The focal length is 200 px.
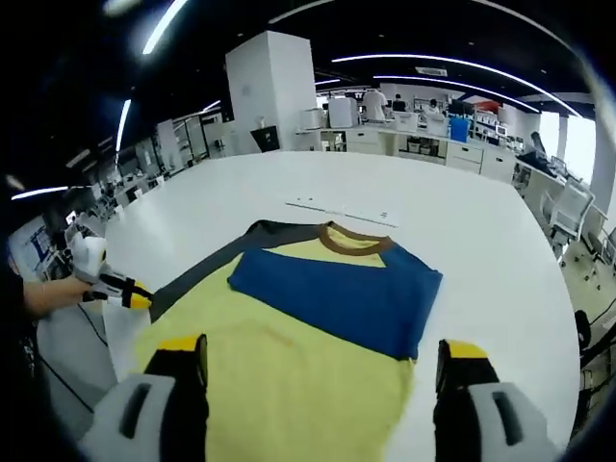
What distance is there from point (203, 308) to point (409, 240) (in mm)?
375

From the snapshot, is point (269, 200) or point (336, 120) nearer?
point (269, 200)

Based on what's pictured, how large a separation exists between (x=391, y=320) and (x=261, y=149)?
254.0 cm

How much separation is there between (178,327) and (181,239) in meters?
0.30

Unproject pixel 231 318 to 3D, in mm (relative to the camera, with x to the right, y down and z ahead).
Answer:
(-122, 103, 254)

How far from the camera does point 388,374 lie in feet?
0.57

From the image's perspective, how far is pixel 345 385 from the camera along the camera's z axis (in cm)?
17.2

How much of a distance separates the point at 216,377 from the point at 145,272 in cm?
35.5

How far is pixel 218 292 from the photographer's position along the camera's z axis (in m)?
0.29

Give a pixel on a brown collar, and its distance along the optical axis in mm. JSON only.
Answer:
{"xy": [356, 238], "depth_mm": 369}

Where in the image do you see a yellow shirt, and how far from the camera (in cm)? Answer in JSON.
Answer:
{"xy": [289, 385], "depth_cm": 17.7}

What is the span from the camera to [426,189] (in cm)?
53.1

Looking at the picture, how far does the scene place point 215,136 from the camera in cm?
472.9

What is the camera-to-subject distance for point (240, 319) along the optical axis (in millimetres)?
253

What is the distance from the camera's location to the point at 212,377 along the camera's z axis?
0.594ft

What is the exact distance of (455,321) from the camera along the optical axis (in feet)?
0.68

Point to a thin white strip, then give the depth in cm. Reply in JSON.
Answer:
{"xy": [346, 210], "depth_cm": 46.4}

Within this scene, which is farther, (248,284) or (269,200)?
(269,200)

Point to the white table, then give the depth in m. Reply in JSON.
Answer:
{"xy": [481, 212], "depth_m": 0.407}

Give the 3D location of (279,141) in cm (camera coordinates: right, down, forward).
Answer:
(-45.4, -122.0, 213.8)

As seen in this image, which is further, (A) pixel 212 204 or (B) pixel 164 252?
(A) pixel 212 204
